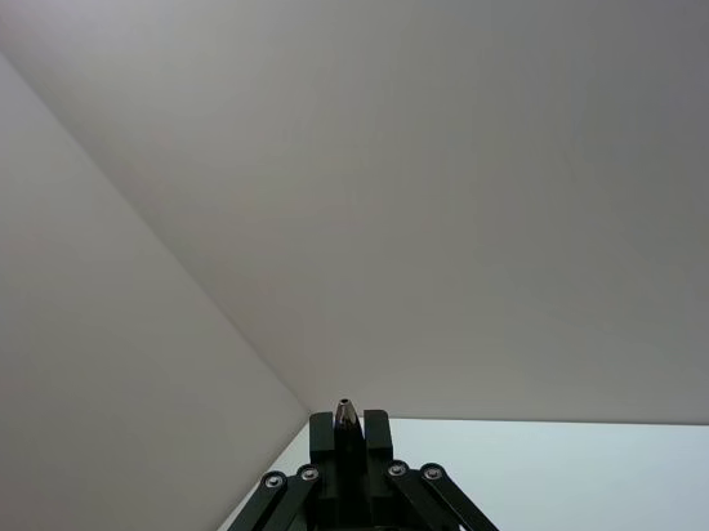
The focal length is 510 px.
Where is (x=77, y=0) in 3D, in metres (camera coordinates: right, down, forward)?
(-0.297, -0.285, 0.536)

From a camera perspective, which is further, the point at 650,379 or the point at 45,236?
the point at 45,236

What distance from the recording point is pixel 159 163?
659 mm

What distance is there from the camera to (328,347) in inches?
28.70

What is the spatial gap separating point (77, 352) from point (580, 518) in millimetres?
665

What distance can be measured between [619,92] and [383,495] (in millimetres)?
281

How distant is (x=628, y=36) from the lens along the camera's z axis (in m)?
0.285

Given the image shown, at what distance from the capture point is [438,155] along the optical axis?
406mm

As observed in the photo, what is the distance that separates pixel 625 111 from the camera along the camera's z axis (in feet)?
1.021

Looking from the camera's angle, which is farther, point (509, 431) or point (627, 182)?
point (509, 431)

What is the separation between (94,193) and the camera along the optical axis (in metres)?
0.769

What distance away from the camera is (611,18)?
28.4 centimetres

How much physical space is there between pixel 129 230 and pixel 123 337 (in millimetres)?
168

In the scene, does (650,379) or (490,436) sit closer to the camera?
(650,379)

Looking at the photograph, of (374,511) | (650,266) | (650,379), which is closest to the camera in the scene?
(374,511)

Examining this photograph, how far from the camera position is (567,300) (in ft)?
1.411

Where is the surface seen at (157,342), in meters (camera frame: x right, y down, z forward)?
(-0.310, 0.121, 0.785)

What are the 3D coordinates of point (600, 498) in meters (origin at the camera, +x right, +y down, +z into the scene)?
(0.217, 0.206, 0.448)

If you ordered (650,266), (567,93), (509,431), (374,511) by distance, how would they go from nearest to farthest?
(374,511) < (567,93) < (650,266) < (509,431)

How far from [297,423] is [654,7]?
0.799 meters

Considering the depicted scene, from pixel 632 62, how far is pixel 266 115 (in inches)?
12.34

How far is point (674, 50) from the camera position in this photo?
0.912 ft

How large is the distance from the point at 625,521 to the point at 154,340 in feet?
2.152
